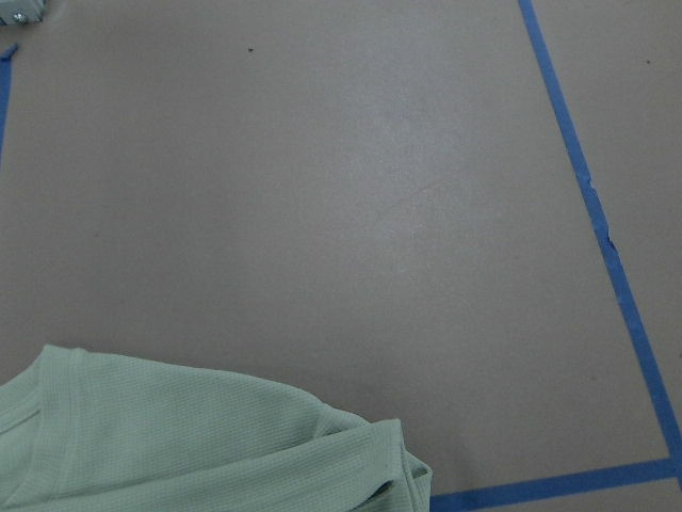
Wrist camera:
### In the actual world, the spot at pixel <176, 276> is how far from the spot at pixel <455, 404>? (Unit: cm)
18.7cm

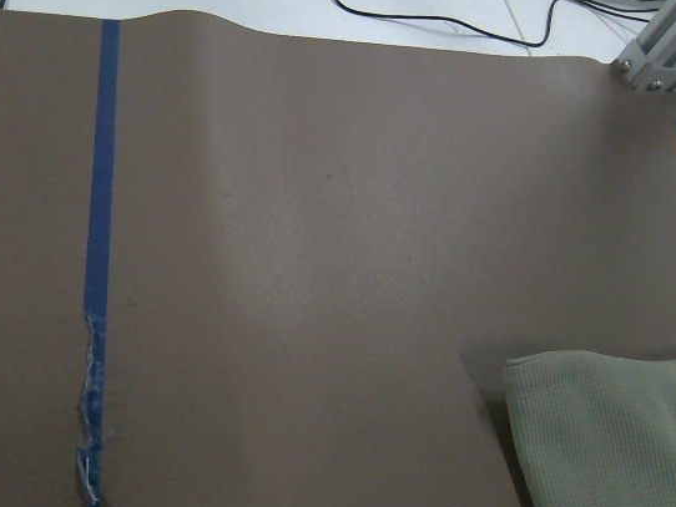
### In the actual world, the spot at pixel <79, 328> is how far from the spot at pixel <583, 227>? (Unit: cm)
28.6cm

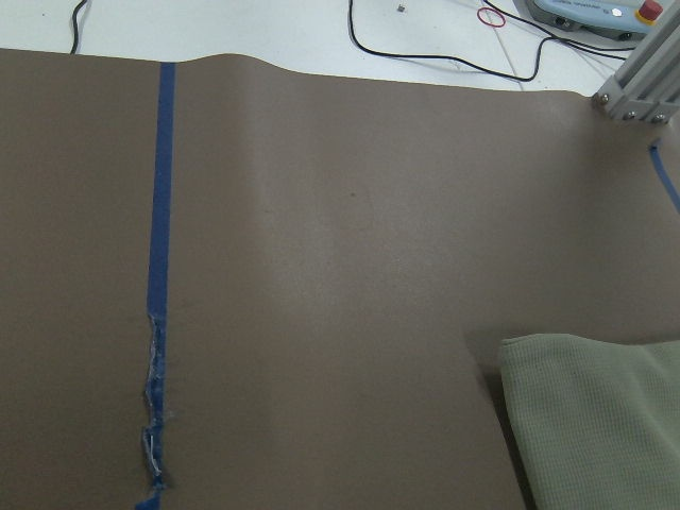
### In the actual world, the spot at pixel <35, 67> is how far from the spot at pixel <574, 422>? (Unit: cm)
40.1cm

